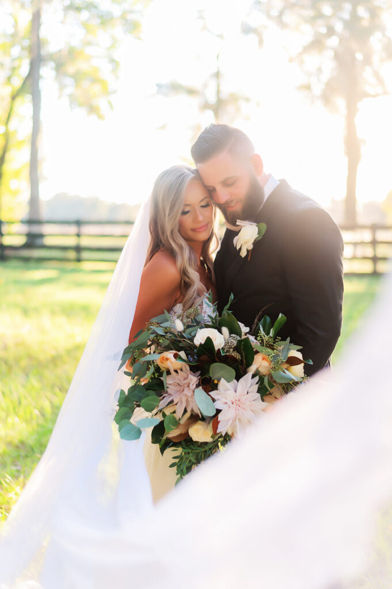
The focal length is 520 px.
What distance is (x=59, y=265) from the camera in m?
19.0

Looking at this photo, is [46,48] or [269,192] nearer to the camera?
[269,192]

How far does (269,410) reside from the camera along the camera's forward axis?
1.97m

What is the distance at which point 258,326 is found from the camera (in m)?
2.45

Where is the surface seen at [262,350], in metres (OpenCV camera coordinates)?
(0.27, 0.23, 2.11)

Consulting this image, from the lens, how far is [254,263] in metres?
2.76

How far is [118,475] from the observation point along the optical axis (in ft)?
7.84

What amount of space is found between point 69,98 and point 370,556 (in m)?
23.0

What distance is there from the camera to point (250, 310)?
110 inches

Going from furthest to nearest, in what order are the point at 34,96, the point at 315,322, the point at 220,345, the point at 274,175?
the point at 34,96 → the point at 274,175 → the point at 315,322 → the point at 220,345

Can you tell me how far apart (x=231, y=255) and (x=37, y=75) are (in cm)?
2028

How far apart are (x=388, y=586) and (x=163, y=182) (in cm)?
215

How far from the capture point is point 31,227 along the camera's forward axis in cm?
2089

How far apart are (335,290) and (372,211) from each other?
78.7 m

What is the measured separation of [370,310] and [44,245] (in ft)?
65.6

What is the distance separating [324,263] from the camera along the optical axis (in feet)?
8.26

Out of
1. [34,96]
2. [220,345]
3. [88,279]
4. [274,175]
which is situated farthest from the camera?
[34,96]

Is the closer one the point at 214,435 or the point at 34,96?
the point at 214,435

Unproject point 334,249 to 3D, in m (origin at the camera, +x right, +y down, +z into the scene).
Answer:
(0.67, -0.22, 2.54)

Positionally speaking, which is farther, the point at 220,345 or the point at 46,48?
the point at 46,48

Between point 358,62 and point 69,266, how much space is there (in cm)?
1248

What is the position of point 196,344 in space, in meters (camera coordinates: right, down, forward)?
(0.00, 0.20, 2.12)

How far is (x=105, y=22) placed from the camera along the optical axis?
800 inches
